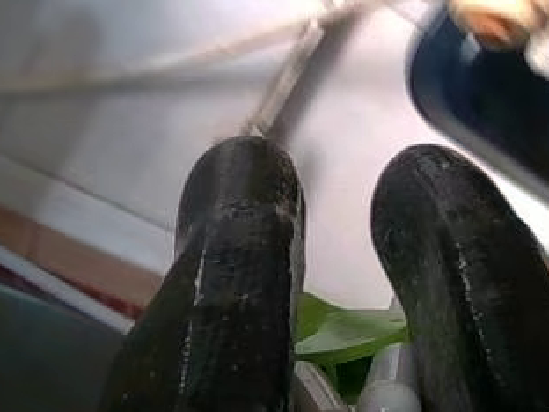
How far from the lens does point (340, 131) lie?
550 millimetres

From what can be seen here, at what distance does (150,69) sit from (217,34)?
0.054m

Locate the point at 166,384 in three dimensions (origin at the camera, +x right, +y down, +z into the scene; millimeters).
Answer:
(-9, 14, 59)

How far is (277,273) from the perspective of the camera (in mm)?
68

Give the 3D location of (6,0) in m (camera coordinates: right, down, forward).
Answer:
(-0.176, -0.135, 0.455)

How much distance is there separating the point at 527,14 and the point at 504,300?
31.8 centimetres

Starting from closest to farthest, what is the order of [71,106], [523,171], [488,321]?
[488,321], [71,106], [523,171]

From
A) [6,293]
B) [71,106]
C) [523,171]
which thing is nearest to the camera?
[6,293]

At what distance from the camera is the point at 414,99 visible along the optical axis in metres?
0.559

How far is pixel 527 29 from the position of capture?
13.83 inches

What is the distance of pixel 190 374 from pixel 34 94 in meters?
0.459

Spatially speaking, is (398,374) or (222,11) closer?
(398,374)

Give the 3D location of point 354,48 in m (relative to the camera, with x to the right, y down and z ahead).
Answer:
(0.062, -0.121, 0.528)

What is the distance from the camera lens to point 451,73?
20.66 inches

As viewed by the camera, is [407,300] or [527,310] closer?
[527,310]

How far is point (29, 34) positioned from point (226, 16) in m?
0.135

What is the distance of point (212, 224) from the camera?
75mm

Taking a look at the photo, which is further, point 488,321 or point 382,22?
point 382,22

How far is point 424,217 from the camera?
0.085 metres

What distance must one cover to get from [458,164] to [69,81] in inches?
16.80

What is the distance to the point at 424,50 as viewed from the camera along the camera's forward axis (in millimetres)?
533

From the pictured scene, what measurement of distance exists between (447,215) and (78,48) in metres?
0.442

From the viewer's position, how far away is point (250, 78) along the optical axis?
0.514m
